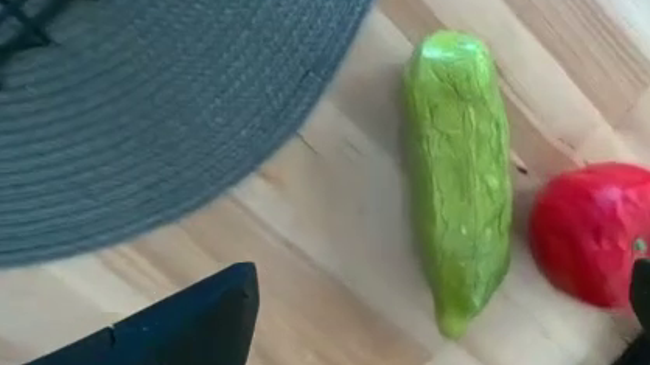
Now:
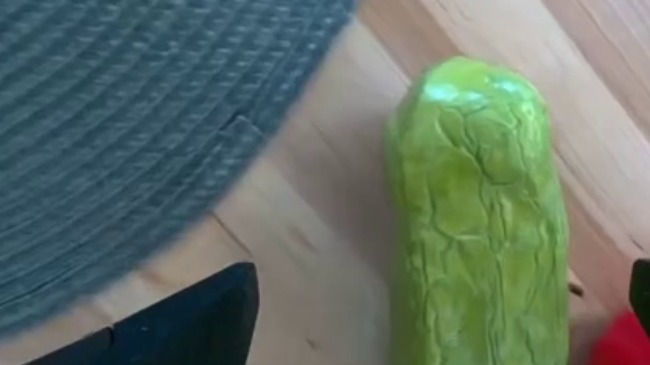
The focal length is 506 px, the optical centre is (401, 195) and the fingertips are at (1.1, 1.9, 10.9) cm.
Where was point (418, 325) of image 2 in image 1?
[427, 183]
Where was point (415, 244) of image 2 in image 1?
[423, 137]
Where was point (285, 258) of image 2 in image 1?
[341, 157]
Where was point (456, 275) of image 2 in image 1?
[446, 153]
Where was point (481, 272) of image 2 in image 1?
[459, 150]
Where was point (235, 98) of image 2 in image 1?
[306, 62]
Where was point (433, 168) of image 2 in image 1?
[430, 93]
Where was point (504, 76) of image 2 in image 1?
[466, 41]
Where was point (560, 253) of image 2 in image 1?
[504, 140]
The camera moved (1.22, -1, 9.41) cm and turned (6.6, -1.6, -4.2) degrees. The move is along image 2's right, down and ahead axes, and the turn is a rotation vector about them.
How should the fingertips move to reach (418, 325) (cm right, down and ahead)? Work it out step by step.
Same point in image 1: (427, 183)
Lens distortion: small
Corrected for the turn = (427, 183) rotated by (-6.6, 1.6, 4.2) degrees = (440, 244)
Parallax in y = 244 − 325 = -81 px
Pixels from centre = 244 − 195 = 49 px
Depth = (focal length × move down − pixels from centre × move ahead) / parallax = (506 × (-1) − 49 × 9.41) / (-81) = (-506 − 461.09) / (-81) = -967.09 / (-81) = 11.9 cm
Right of the camera = (x − centre x) × depth / focal length = (418 − 401) × 11.9 / 506 = 0.4 cm
Down from the camera = (y − centre y) × depth / focal length = (325 − 195) × 11.9 / 506 = 3.1 cm
From the fingertips = (right, down, depth) − fingertips = (0.4, 3.1, 11.9) − (1.1, 1.9, 10.9) = (-0.7, 1.2, 1.0) cm
If I closed now, would that point be between the fingertips? maybe
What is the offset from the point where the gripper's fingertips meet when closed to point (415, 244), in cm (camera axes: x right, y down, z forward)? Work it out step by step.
Same point in image 1: (423, 137)
Lens distortion: small
Corrected for the turn = (423, 137) rotated by (-6.6, 1.6, 4.2) degrees = (439, 198)
Parallax in y = 198 − 244 = -46 px
Pixels from centre = 198 − 195 = 3 px
Depth = (focal length × move down − pixels from centre × move ahead) / parallax = (506 × (-1) − 3 × 9.41) / (-46) = (-506 − 28.23) / (-46) = -534.23 / (-46) = 11.6 cm
Right of the camera = (x − centre x) × depth / focal length = (415 − 401) × 11.6 / 506 = 0.3 cm
Down from the camera = (y − centre y) × depth / focal length = (244 − 195) × 11.6 / 506 = 1.1 cm
From the fingertips = (right, down, depth) − fingertips = (0.3, 1.1, 11.6) − (1.1, 1.9, 10.9) = (-0.8, -0.8, 0.7) cm
If I closed now, would that point be between the fingertips? maybe
